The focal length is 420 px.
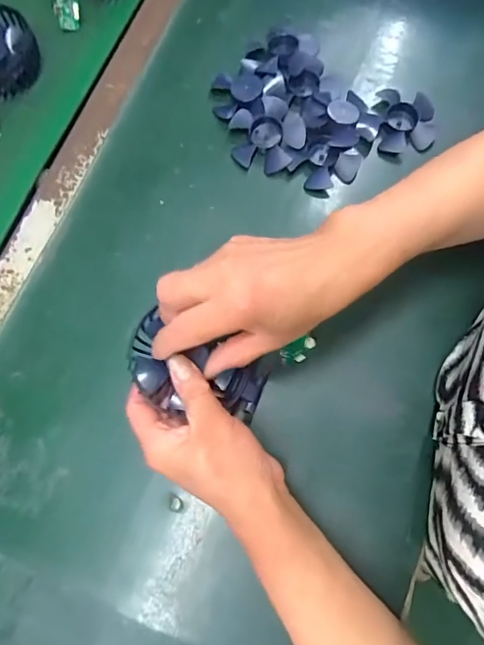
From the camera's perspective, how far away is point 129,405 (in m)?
0.300

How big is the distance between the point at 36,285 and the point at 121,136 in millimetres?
168

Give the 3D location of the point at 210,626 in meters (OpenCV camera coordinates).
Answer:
(-0.024, 0.236, 0.311)

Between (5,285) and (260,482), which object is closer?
(260,482)

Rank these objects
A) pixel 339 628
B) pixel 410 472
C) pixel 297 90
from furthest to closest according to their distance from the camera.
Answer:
pixel 297 90 → pixel 410 472 → pixel 339 628

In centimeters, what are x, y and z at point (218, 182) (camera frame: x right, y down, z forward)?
(-2.2, -13.2, 41.3)

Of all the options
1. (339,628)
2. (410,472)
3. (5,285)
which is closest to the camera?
(339,628)

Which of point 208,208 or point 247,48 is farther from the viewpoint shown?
point 247,48

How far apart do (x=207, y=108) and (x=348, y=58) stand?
152 millimetres

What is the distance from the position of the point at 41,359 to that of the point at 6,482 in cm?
10.4

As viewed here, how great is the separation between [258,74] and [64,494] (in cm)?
42.6

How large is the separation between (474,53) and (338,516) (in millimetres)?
487

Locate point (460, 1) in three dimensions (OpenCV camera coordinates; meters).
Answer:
(0.234, -0.342, 0.476)

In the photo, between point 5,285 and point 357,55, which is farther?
point 357,55

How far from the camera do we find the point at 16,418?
35.1 cm

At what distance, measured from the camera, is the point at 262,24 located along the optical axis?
1.508 feet

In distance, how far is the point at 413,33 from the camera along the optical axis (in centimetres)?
46.3

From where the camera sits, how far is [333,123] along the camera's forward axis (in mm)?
407

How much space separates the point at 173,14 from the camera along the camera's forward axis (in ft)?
1.519

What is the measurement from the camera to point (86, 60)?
0.474 metres

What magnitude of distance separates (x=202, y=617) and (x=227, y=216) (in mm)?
344

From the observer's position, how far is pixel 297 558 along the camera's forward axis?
258 mm

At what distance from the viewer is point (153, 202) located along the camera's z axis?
1.338ft
